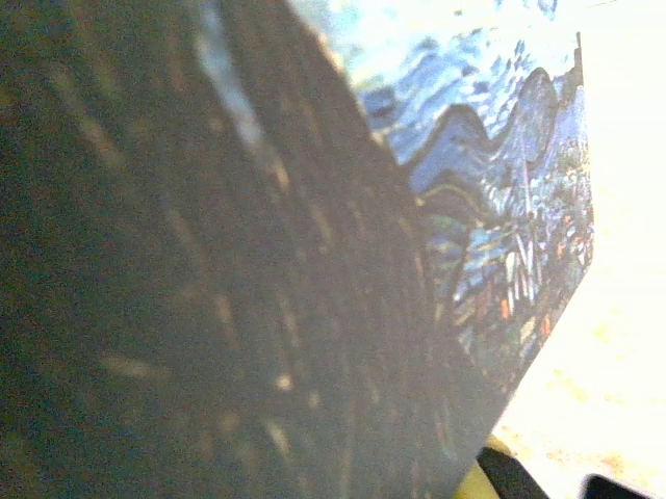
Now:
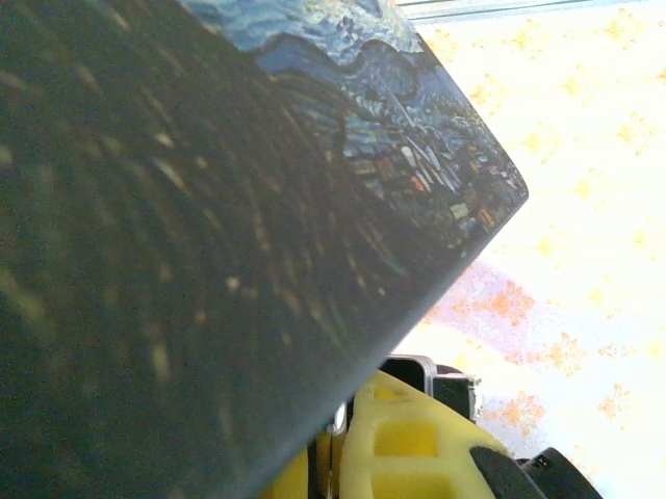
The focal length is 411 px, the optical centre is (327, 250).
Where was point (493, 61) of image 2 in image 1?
out of view
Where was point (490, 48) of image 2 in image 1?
out of view
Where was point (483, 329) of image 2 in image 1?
out of view
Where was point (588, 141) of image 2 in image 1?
out of view
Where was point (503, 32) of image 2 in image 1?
out of view
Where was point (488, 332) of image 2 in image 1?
out of view
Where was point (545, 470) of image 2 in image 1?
out of view
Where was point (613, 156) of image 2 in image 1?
out of view
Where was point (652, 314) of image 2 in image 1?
out of view
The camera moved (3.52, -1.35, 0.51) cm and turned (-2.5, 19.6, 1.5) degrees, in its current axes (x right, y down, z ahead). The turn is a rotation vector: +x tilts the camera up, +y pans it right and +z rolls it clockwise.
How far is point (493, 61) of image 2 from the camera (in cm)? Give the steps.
Match in image 1: out of view, so can't triangulate
Depth by eye ≈ 55.7 cm
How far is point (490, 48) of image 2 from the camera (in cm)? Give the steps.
Match in image 1: out of view, so can't triangulate
Depth by eye ≈ 55.8 cm
